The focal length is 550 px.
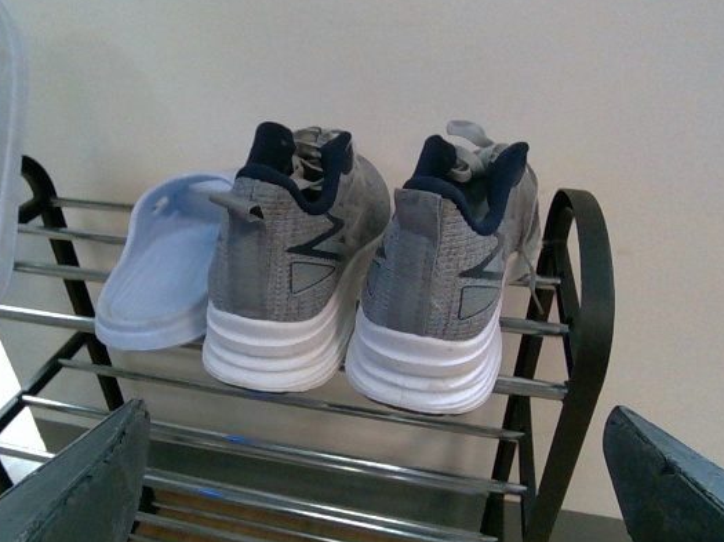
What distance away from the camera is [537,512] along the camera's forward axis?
34.7 centimetres

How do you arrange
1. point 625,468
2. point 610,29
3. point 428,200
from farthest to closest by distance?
point 610,29 > point 428,200 > point 625,468

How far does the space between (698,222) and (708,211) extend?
12 millimetres

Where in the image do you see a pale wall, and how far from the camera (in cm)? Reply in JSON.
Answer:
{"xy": [346, 42], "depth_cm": 48.0}

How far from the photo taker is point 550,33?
0.454m

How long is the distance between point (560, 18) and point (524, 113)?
0.250 ft

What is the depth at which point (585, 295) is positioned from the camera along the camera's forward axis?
27.7cm

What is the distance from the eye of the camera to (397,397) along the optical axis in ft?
0.933

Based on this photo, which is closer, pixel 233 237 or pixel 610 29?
pixel 233 237

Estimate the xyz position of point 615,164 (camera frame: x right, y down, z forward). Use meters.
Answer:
(0.222, -0.093, 0.496)

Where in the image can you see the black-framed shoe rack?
(581,305)

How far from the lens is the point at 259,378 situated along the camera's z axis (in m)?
0.291

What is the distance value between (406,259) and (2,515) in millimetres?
212

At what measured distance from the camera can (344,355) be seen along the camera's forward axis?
0.313m

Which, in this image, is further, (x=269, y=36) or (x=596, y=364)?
(x=269, y=36)

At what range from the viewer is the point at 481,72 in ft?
1.559

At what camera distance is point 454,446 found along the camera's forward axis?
702 mm

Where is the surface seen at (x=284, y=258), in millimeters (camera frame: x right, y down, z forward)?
(-39, -6, 273)

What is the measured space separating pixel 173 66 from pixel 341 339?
0.349 metres
